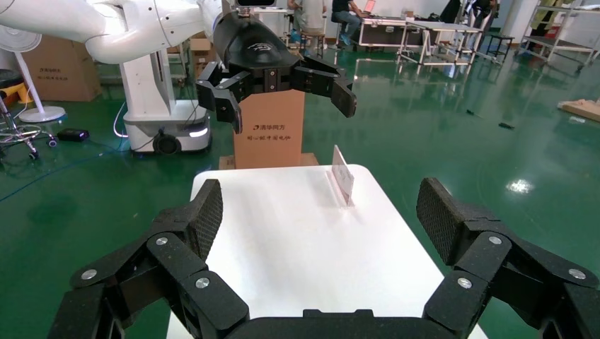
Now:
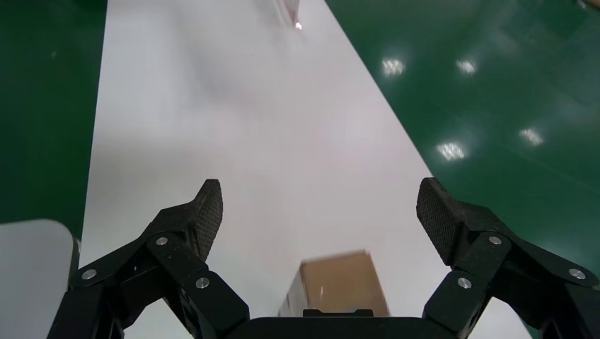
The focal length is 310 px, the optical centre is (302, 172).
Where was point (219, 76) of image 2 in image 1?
[274, 259]
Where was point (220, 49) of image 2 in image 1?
[274, 230]
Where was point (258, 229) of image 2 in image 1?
out of view
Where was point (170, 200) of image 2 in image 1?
out of view
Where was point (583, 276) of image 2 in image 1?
on the gripper
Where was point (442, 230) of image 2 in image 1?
on the gripper
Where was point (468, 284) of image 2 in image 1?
on the gripper
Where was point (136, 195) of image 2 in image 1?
out of view
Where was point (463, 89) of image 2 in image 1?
hidden
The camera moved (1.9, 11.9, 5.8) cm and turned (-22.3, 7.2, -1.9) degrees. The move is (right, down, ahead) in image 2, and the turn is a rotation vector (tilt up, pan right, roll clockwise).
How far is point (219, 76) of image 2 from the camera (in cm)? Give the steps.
Match in image 1: (274, 259)
Lens distortion: small
Corrected for the turn = (274, 259) rotated by (22.3, -7.2, 1.9) degrees = (234, 135)
Parallax in y = 135 - 76 = 59 px
Pixels from centre = 135 - 172 = -37 px
Depth = (focal length * move down - pixels from centre * move ahead) / parallax = (310 * 11.9 - (-37) * 5.8) / 59 = (3689 - (-214.6)) / 59 = 3903.6 / 59 = 66.2 cm
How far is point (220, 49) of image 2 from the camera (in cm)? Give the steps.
Match in image 1: (274, 230)
Lens distortion: small
Corrected for the turn = (274, 230) rotated by (22.3, -7.2, 1.9) degrees = (233, 106)
Parallax in y = 106 - 49 = 57 px
Pixels from centre = 106 - 172 = -66 px
Depth = (focal length * move down - pixels from centre * move ahead) / parallax = (310 * 11.9 - (-66) * 5.8) / 57 = (3689 - (-382.8)) / 57 = 4071.8 / 57 = 71.4 cm
